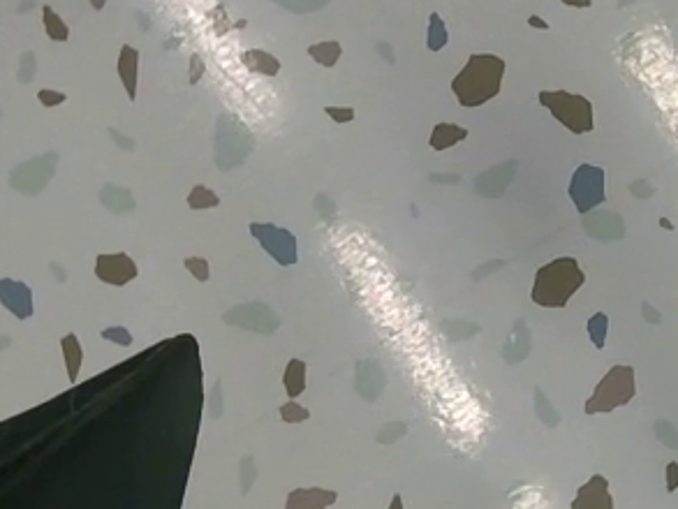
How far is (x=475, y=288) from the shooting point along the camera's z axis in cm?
30.2

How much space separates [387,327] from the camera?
313 mm

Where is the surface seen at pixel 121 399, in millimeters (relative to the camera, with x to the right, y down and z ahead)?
(-27, 18, 121)

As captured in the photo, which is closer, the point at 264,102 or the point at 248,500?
the point at 264,102

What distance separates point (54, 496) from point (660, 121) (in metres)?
0.230

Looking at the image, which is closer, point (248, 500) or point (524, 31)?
point (524, 31)

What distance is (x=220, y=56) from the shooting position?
1.036 ft

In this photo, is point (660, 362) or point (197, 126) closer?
point (660, 362)

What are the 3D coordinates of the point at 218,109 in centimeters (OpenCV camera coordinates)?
(-4.0, -4.9, 31.9)

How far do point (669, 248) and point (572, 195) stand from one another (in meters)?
0.036

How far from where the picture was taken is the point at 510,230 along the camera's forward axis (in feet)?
0.973

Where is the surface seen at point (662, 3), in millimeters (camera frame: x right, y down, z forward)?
(101, -79, 273)

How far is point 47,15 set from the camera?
331 millimetres

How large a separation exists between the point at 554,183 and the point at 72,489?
214 mm

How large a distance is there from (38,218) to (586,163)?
195mm

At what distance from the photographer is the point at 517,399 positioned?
0.304 metres

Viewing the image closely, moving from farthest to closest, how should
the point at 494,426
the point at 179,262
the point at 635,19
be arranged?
1. the point at 179,262
2. the point at 494,426
3. the point at 635,19

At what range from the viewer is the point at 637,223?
28.5 centimetres

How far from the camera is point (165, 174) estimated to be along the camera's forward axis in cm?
32.7

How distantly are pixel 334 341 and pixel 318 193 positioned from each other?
5.1 cm

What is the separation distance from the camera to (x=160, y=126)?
0.325 metres

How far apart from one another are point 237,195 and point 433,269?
73 millimetres

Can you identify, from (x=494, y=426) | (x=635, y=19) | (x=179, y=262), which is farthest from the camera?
(x=179, y=262)
